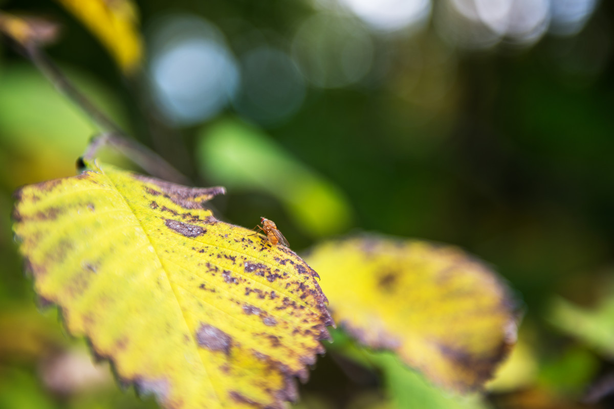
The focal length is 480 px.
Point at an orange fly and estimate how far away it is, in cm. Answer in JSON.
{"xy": [272, 232], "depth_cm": 6.7}
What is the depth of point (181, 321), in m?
0.046
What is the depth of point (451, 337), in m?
0.077
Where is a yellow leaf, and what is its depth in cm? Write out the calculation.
Pixel: (420, 304)
Endpoints: (313, 251), (508, 349)
Apparent span = sqrt((508 - 313)^2 + (349 - 251)^2) = 218 px
Actual span ≈ 3.7 cm
Distance from the camera = focal length * actual span / apparent span = 480 * 3.7 / 218 = 8.1 cm
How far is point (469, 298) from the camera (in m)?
0.083
